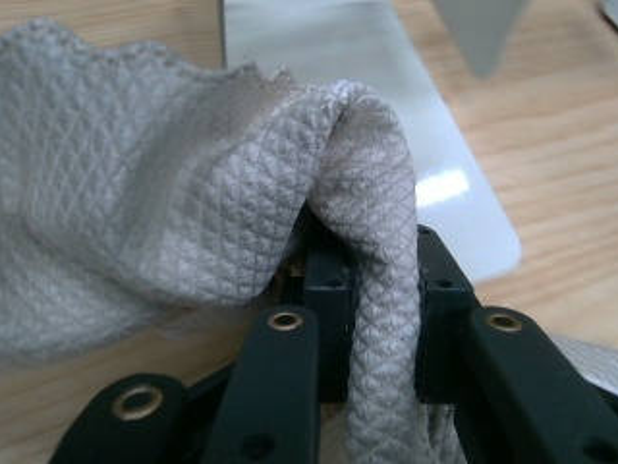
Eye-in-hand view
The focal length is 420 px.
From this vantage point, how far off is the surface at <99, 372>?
That's 0.089 metres.
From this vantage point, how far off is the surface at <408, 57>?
That's 0.168 metres.
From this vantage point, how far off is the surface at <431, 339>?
That's 0.079 metres.
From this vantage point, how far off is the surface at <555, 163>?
That's 0.154 metres.
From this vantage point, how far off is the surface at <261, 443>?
That's 0.051 metres.
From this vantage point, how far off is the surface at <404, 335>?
That's 0.080 metres.
